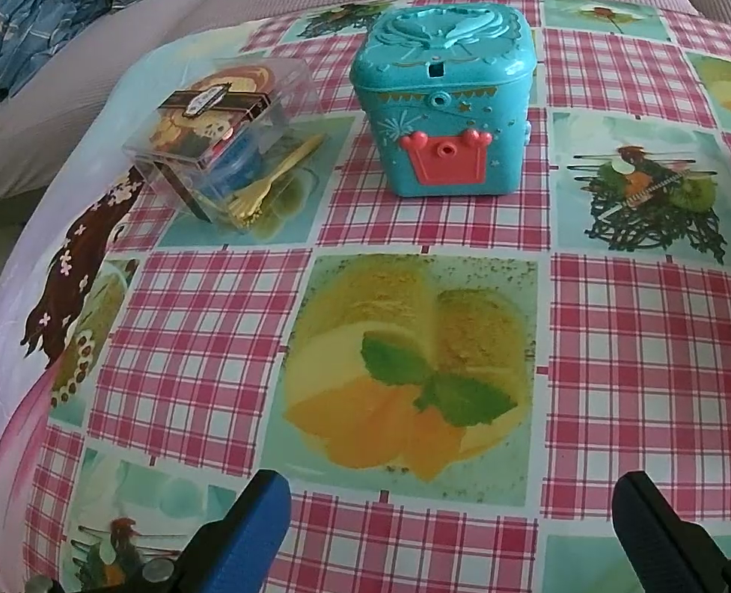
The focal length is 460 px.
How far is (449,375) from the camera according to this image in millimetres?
191

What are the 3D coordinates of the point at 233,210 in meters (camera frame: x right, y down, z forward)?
(-0.083, -0.054, 0.277)

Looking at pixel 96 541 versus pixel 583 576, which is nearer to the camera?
pixel 583 576

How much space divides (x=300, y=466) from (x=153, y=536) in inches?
3.49

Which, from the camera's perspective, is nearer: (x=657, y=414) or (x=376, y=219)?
(x=657, y=414)

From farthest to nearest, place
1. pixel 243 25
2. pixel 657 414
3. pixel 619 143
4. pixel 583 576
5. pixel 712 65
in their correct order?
pixel 243 25 → pixel 712 65 → pixel 619 143 → pixel 657 414 → pixel 583 576

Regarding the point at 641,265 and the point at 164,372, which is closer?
the point at 641,265

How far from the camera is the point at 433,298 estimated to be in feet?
0.698

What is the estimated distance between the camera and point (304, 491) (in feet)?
0.592

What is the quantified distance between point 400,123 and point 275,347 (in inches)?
4.72

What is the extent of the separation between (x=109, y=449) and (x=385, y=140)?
8.55 inches

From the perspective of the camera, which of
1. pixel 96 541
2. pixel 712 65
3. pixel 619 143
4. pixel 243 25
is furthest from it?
pixel 243 25

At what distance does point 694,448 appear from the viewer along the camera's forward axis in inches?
5.71

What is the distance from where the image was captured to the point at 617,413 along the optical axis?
0.534 feet

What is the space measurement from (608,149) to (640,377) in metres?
0.147

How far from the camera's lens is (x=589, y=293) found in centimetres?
19.4

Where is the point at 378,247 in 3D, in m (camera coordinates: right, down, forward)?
(0.006, -0.025, 0.237)

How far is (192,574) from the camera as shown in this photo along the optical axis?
0.070 m

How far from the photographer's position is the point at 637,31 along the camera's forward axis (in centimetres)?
30.8

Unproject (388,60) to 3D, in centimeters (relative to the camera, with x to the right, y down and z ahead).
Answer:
(0.6, -10.3, 18.2)

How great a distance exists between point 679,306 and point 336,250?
0.577 feet

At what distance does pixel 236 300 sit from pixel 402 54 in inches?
5.89

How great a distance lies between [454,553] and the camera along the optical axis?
15.1 cm
